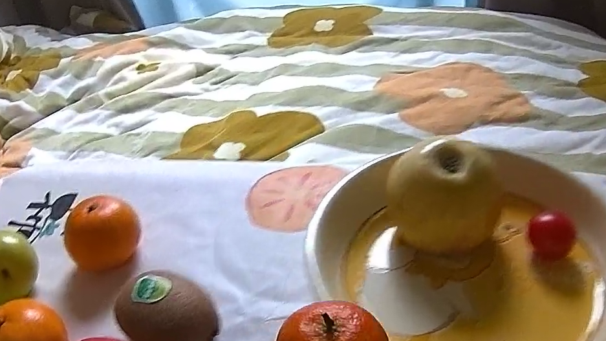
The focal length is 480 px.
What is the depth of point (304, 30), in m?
1.115
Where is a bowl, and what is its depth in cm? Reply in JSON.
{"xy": [355, 200], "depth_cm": 31.2}
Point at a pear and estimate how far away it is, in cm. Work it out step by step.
Pixel: (445, 197)
Edge pixels: (428, 141), (461, 253)
Apparent span = √((461 - 428)² + (253 - 141)²) = 117 px
Physical span ≈ 6.8 cm
Distance from the camera = focal length · physical span / apparent span = 480 · 6.8 / 117 = 27.9 cm
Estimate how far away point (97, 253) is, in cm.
30.1
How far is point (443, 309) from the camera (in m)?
0.263
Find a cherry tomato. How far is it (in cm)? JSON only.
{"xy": [553, 232], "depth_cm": 26.9}
